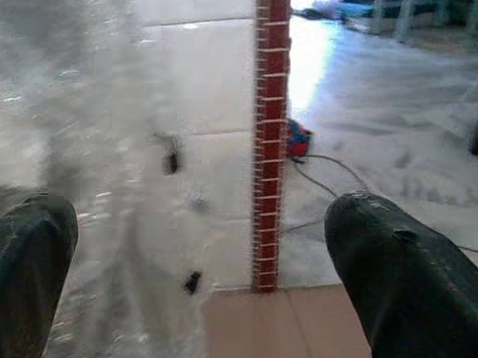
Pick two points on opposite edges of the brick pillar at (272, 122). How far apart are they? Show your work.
Real size: about 6.2 cm
Opposite edges: (256, 122), (285, 123)
Size in the image = sqrt((285 - 256)^2 + (123 - 122)^2) = 29 px
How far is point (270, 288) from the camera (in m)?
1.095
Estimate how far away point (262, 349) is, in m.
0.971
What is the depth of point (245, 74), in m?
0.790
